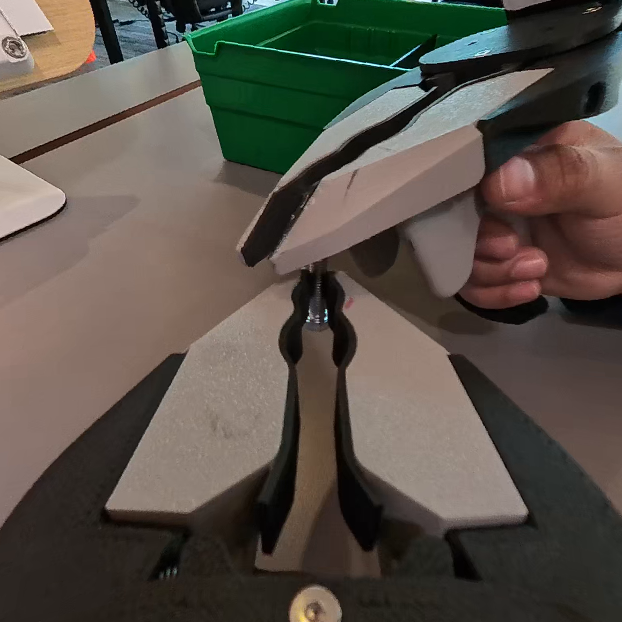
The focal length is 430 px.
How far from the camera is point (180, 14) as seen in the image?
105.49 inches

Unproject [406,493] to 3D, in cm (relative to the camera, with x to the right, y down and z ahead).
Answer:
(1.5, 2.8, 6.6)

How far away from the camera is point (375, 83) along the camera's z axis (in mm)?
287

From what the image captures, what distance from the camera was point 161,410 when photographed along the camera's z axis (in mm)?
82

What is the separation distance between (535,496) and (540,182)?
0.118 meters

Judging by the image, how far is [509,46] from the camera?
150mm

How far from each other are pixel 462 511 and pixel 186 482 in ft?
0.140

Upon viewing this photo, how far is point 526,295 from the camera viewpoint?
0.657ft

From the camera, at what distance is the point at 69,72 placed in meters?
0.299

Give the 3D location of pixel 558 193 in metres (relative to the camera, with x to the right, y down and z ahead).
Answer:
(0.088, -0.041, 0.151)

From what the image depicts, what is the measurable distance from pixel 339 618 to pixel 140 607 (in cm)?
2.3

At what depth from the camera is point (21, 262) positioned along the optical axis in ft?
1.004

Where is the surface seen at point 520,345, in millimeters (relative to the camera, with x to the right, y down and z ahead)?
(120, 20, 241)

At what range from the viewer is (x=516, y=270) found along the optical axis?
0.191 metres

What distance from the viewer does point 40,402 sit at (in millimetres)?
222
